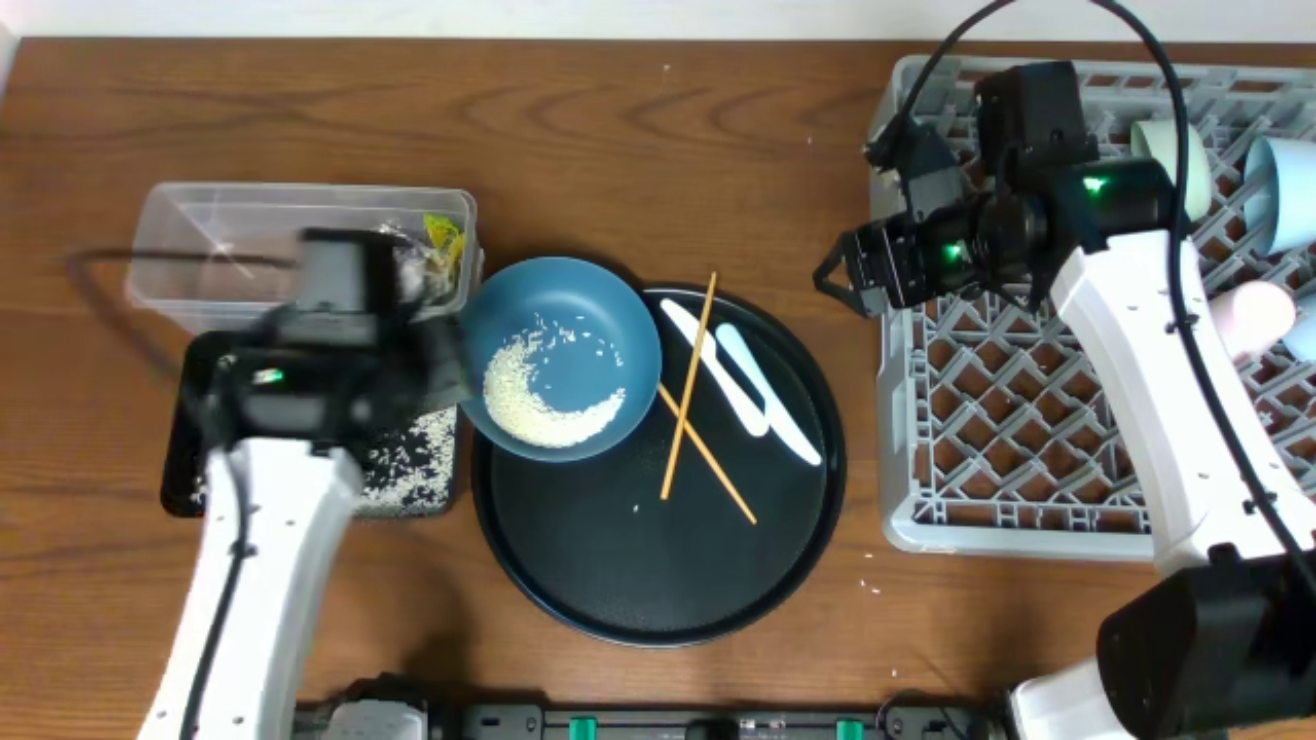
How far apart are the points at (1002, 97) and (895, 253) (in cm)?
12.4
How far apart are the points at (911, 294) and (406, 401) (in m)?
0.359
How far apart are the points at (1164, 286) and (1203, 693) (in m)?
0.200
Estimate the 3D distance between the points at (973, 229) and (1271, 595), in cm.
28.2
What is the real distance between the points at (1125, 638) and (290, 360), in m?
0.454
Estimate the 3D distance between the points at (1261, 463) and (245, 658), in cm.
47.4
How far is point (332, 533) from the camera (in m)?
0.487
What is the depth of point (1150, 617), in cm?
44.7
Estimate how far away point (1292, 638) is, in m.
0.454
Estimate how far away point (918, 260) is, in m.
0.672
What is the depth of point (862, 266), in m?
0.675
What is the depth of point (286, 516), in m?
0.453
